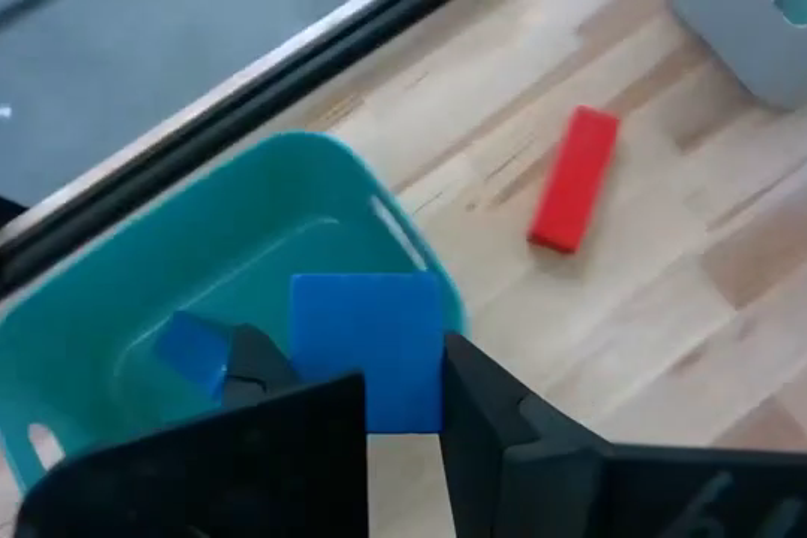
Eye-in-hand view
Check whether the long red block located at (561, 221) measures more than 15 mm from side to side.
Yes
How far would I have to move to get from the long red block located at (561, 221) to the blue block located at (192, 345) in a straight line? Give it in mm. Roughly is fine. Just the number.
229
Let me know the depth of the long red block located at (561, 221). Give it in mm. Roughly is fine. Just the number.
287
